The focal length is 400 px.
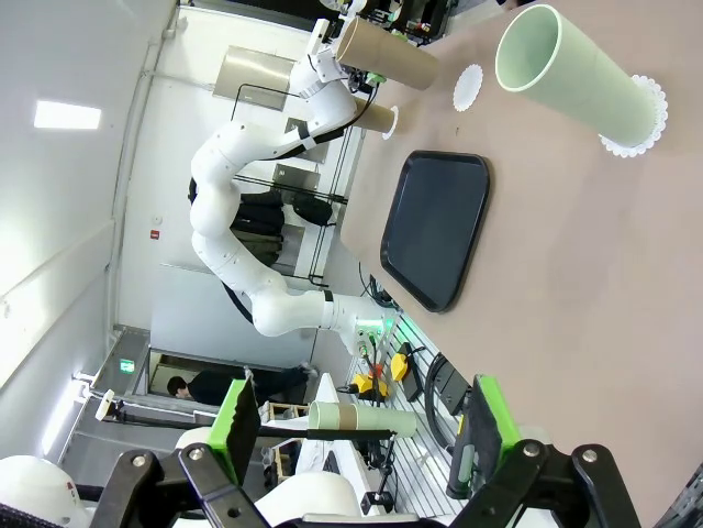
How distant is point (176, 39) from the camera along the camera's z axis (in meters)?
3.66

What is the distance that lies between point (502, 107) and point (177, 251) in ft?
14.72

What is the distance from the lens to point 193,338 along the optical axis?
4.31m

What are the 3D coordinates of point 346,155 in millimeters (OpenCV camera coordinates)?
(-92, -1410, 4485)

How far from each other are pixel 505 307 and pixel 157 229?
458.2 centimetres

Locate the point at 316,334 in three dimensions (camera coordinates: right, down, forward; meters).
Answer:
(-0.445, 0.688, 4.670)

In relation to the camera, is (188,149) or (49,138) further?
(188,149)

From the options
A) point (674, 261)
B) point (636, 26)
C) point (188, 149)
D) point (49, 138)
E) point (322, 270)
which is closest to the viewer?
point (674, 261)

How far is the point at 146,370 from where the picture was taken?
4528mm

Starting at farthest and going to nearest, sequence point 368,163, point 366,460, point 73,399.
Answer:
point 73,399
point 368,163
point 366,460

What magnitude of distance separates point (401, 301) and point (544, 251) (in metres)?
0.38

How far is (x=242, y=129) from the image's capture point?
0.81 meters

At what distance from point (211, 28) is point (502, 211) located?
4.60 metres

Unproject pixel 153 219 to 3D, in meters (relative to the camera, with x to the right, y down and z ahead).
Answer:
(-2.360, -0.673, 4.230)

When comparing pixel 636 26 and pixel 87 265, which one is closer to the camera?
pixel 636 26

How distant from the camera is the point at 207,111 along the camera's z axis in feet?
13.19

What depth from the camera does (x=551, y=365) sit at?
399 mm

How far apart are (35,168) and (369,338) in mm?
2368

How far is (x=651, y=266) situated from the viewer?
0.968 feet

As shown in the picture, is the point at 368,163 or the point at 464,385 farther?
the point at 368,163

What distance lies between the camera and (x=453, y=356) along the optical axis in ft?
1.92

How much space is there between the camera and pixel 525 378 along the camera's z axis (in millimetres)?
433

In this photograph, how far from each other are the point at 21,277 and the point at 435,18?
350.4 cm
